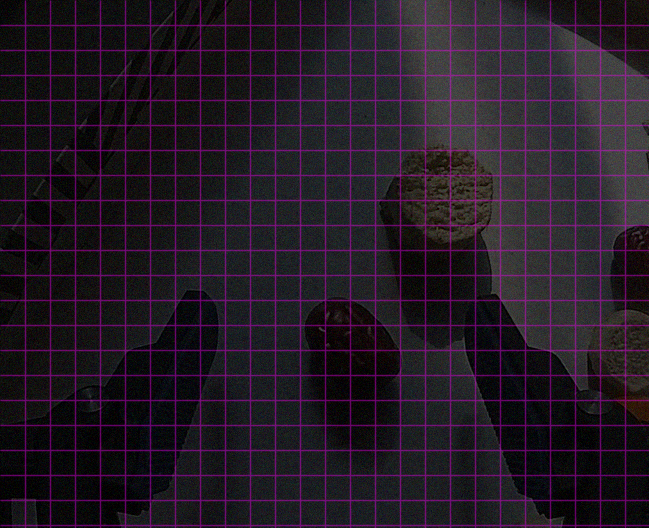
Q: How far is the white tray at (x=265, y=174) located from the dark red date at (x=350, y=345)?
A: about 58 millimeters
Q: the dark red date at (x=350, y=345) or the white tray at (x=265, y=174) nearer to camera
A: the dark red date
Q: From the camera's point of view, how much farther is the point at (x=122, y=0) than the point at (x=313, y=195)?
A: about 920 millimeters
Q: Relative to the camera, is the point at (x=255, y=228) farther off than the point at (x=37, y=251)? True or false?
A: true
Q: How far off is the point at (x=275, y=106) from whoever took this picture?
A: about 152 millimeters
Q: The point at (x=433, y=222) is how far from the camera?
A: about 131 millimeters
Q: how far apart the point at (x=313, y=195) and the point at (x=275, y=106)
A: about 32 millimeters
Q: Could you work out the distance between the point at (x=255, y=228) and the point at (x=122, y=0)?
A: about 1228 millimeters
